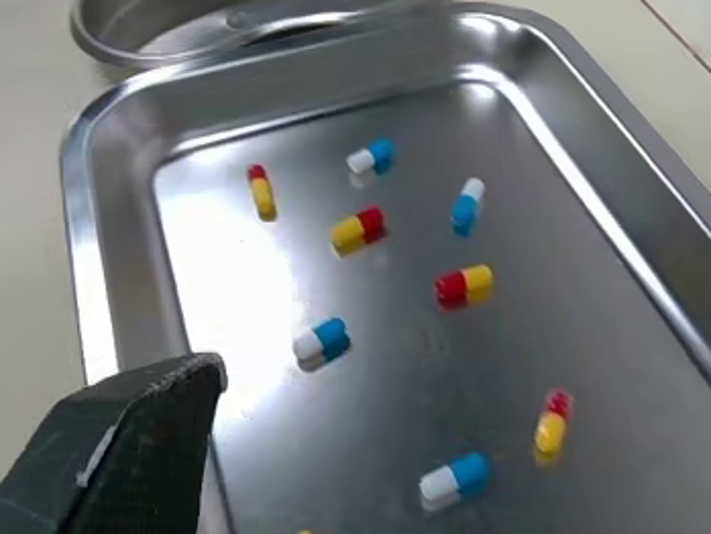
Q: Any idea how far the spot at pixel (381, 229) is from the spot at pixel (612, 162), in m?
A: That's roughly 0.091 m.
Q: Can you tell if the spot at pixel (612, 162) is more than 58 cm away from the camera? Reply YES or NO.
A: NO
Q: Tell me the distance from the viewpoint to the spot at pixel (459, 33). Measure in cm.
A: I'd say 35.7 cm.
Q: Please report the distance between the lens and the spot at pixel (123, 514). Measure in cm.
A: The camera is 7.2 cm from the spot at pixel (123, 514).
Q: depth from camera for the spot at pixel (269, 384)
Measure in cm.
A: Close to 25.9 cm.
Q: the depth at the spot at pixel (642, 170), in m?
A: Looks like 0.286 m.
